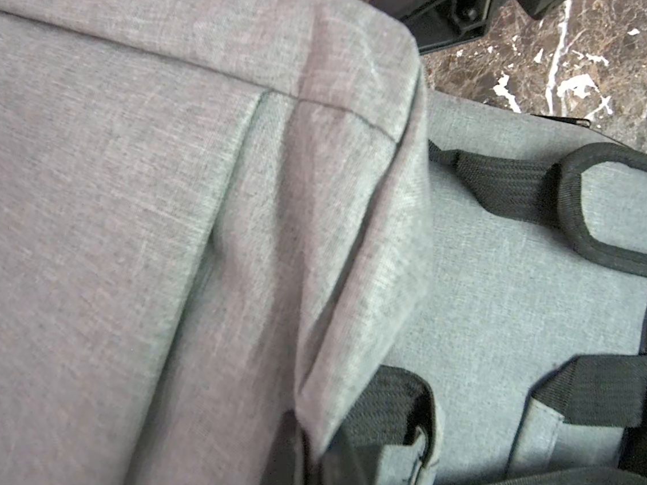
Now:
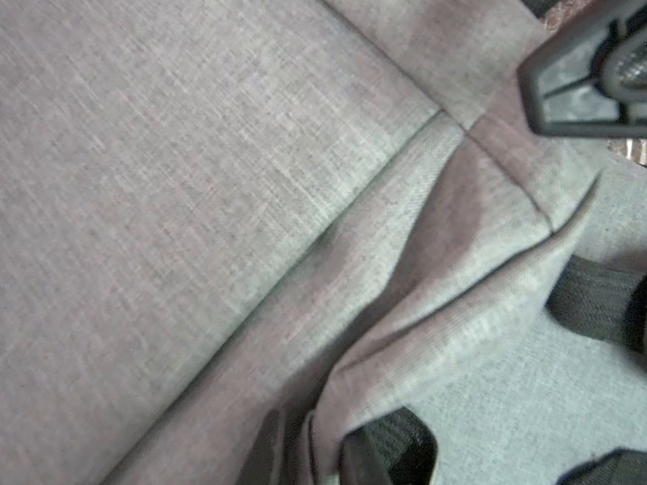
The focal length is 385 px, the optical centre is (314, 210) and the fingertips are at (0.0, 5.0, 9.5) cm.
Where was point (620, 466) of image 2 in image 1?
[579, 370]
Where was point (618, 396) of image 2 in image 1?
[566, 312]
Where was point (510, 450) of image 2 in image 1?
[481, 373]
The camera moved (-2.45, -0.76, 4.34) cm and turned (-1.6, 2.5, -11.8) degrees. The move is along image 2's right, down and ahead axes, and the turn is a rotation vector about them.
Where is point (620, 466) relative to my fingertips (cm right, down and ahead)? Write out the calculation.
Same point in image 1: (579, 370)
Lens distortion: small
Without the rotation = (579, 370) rotated by (1.6, -2.5, 11.8) degrees = (517, 401)
Shift in x = 517 - 620 = -103 px
Pixels from centre = 517 - 314 = 203 px
Depth = (focal length * move right - pixels from centre * move ahead) / shift = (385 * (-2.45) - 203 * 4.34) / (-103) = (-943.25 - 881.02) / (-103) = -1824.27 / (-103) = 17.7 cm
Right of the camera: about 14.2 cm
Down from the camera: about 11.1 cm
From the fingertips = (right, down, depth) - fingertips = (14.2, 11.1, 17.7) - (0.0, 5.0, 9.5) = (14.2, 6.1, 8.2) cm
Between the fingers? no
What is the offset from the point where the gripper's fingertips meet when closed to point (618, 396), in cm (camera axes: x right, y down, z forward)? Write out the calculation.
Same point in image 1: (566, 312)
Lens distortion: small
Without the rotation = (566, 312) rotated by (1.6, -2.5, 11.8) degrees = (517, 344)
Shift in x = 517 - 618 = -101 px
Pixels from centre = 517 - 314 = 203 px
Depth = (focal length * move right - pixels from centre * move ahead) / shift = (385 * (-2.45) - 203 * 4.34) / (-101) = (-943.25 - 881.02) / (-101) = -1824.27 / (-101) = 18.1 cm
Right of the camera: about 14.4 cm
Down from the camera: about 8.2 cm
From the fingertips = (right, down, depth) - fingertips = (14.4, 8.2, 18.1) - (0.0, 5.0, 9.5) = (14.4, 3.2, 8.6) cm
Between the fingers? no
